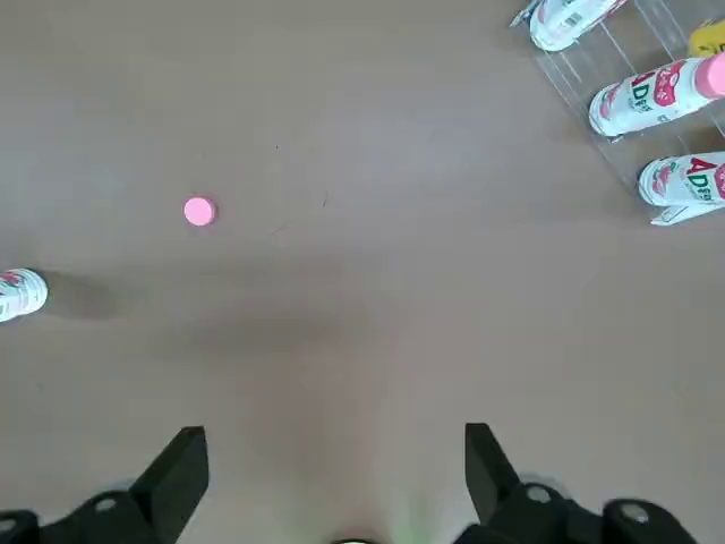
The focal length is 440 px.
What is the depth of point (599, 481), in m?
0.693
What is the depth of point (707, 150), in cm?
59.9
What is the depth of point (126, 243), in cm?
62.8
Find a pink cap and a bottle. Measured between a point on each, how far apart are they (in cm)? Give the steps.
Pink cap: pixel (198, 210), depth ≈ 60.9 cm
Bottle: pixel (22, 292), depth ≈ 58.8 cm
Gap in the image plane ≈ 25.9 cm
Depth gap = 60.9 − 58.8 = 2.1 cm
Straight-line distance = √(gap in the image plane² + depth gap²) = √(25.9² + 2.1²) = 26.0 cm
